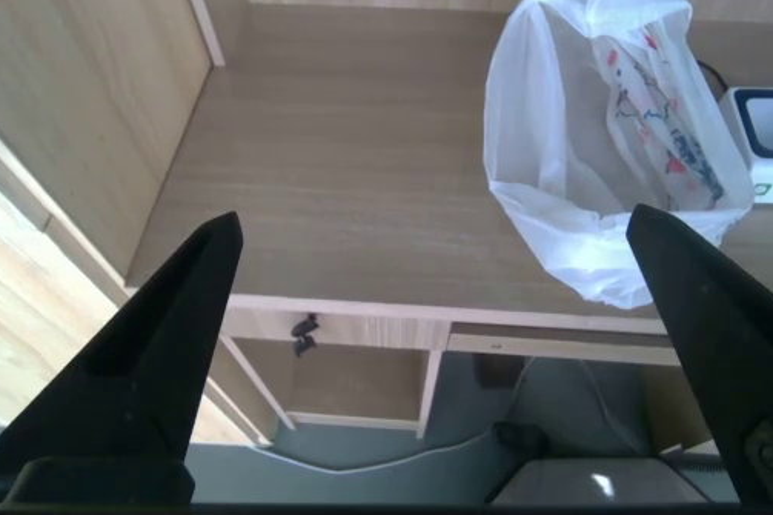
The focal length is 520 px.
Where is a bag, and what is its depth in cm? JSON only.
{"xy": [609, 131], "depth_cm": 53.1}
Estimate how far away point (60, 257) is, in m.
0.40
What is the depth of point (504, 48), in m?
0.53
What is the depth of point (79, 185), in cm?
40.0
